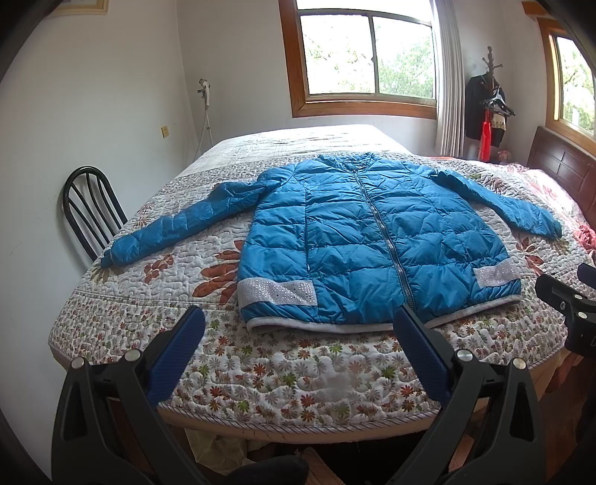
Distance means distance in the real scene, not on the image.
The Euclidean distance from the spot at pixel (482, 174) to the spot at pixel (117, 329) measures 1074 millimetres.
The Euclidean distance from the spot at pixel (247, 431) to the spot at pixel (357, 84) measures 2407 millimetres.
The Euclidean distance from the spot at pixel (367, 115) to the spot at pixel (209, 145) measures 1505 millimetres.
From the lens, the spot at pixel (482, 174) is about 592 millimetres away.
The depth of the spot at pixel (209, 145) exceeds that of the spot at pixel (117, 329) by 1640 millimetres.
